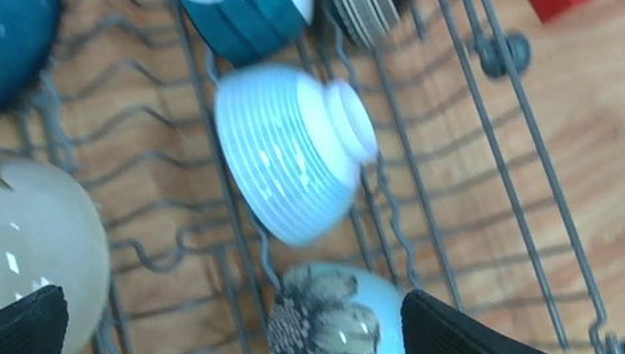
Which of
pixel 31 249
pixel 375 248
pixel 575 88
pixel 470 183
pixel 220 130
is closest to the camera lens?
pixel 31 249

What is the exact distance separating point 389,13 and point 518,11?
19.7cm

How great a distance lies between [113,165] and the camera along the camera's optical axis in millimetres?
355

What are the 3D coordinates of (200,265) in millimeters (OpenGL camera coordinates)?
(-72, -57, -359)

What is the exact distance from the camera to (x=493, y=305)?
0.431m

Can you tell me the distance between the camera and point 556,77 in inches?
20.33

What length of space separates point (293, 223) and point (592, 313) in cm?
28.4

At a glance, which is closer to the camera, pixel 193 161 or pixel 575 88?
pixel 193 161

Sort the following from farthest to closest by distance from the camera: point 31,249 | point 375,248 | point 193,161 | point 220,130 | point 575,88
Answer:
point 575,88 → point 375,248 → point 193,161 → point 220,130 → point 31,249

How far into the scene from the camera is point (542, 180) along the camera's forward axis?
0.481 metres

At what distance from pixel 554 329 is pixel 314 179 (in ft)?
0.832

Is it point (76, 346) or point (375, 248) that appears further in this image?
point (375, 248)

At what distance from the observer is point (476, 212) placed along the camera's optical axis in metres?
0.449

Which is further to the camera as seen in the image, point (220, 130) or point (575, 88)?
point (575, 88)

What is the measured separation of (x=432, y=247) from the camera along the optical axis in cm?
42.5

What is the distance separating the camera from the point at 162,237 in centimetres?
35.4

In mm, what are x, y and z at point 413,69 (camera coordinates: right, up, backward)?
(75, 81, -463)

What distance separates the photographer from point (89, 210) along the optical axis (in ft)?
0.868

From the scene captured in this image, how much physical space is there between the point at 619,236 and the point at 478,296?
14.6cm

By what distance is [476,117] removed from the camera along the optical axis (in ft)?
1.554

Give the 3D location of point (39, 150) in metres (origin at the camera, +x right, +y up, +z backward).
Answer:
(-0.170, 0.017, -0.339)

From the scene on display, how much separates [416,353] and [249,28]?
0.233 m

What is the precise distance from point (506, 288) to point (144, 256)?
26.7 cm
